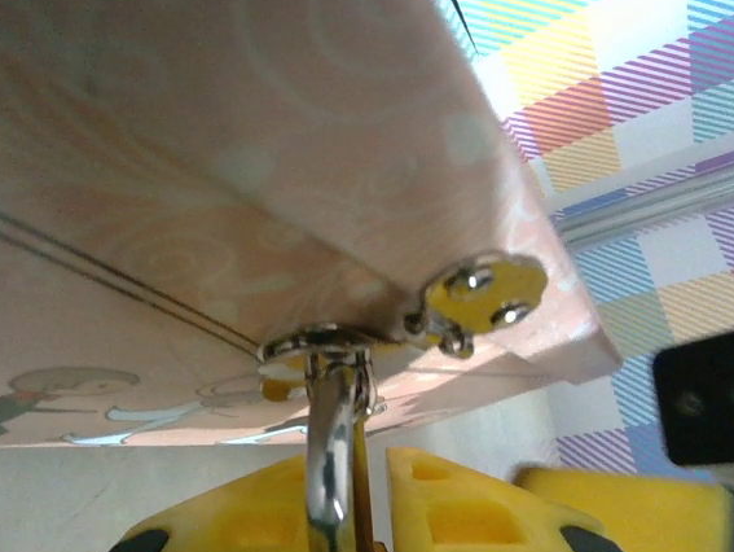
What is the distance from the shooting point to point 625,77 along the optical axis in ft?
1.880

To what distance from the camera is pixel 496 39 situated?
52.6 cm

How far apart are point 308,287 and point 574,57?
1.918 feet

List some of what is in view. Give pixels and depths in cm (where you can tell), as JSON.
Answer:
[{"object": "hasp", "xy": [319, 347], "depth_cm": 7.2}, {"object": "padlock", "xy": [329, 450]}]

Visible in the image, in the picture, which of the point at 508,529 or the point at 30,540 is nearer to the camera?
the point at 508,529

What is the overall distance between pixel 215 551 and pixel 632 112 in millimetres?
689

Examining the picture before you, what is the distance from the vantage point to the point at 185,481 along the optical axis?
13.0 cm

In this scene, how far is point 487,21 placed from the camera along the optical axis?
1.670 feet

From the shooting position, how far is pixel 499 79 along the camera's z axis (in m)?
0.567

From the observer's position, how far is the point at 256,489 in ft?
0.239

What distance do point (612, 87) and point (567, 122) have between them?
60 millimetres

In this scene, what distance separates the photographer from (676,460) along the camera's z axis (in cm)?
16.8

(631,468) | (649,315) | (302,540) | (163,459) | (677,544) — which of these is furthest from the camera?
(649,315)

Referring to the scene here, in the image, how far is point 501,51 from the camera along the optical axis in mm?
538

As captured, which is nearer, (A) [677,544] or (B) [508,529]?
(B) [508,529]

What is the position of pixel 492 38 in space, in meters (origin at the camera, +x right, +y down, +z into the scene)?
(0.129, -0.244, 0.526)

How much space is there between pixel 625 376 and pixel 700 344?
1.822ft

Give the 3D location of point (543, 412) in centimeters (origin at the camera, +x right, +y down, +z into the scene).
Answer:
(20.4, 15.8, 58.9)
